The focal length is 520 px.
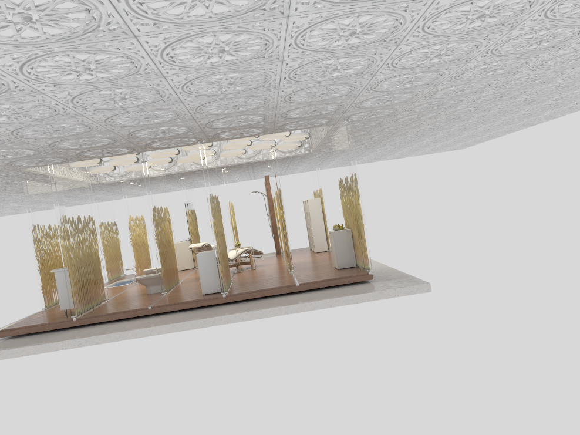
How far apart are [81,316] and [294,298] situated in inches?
143

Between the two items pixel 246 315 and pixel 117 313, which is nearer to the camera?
pixel 246 315

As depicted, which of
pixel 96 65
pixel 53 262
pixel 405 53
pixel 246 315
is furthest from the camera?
pixel 53 262

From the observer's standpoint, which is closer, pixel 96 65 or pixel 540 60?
pixel 96 65

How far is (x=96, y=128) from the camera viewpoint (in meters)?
7.43

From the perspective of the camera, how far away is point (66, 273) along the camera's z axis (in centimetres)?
863

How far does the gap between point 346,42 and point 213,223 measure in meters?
4.49

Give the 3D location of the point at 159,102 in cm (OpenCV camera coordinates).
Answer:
(-161, -141, 639)

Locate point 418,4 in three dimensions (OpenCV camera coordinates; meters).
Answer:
(1.08, -1.79, 4.39)

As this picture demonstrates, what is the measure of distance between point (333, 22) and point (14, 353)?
21.4 ft

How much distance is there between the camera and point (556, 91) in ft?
34.0

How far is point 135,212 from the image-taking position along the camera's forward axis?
1364 centimetres

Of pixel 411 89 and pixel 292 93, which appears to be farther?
pixel 411 89

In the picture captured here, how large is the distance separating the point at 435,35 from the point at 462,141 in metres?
14.1

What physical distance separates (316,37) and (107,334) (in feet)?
17.5

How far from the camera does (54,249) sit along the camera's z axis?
36.7ft

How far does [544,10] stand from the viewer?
508cm

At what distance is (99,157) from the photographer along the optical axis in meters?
9.92

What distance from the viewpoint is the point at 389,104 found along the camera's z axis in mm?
8939

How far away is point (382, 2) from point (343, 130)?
4.88 meters

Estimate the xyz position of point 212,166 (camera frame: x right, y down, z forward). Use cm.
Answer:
(-146, -96, 983)

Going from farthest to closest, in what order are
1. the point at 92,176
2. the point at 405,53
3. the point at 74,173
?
the point at 92,176 → the point at 74,173 → the point at 405,53

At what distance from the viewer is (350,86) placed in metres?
7.12
